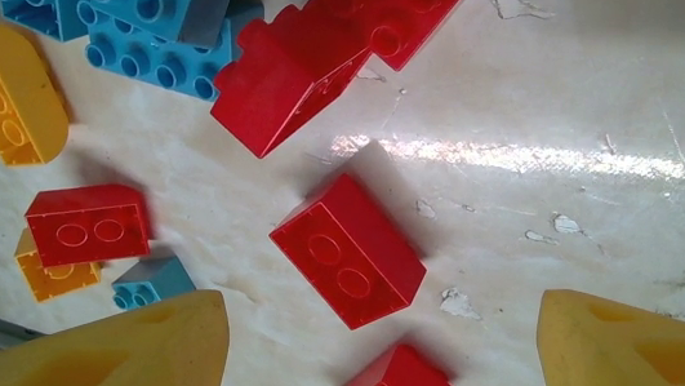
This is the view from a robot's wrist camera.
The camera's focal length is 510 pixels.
In a photo editor, should I drag the yellow lego at (13, 97) left or right to bring it horizontally closer to the red lego at (341, 239)?
A) right B) left
-> A
Turn this picture through a half turn: is the yellow lego at (13, 97) then on the right or left of it?
A) left B) right
-> B
Reading the picture upward from its lower edge, which comes last, the yellow lego at (13, 97) or the red lego at (341, 239)?
A) the red lego B) the yellow lego
-> B
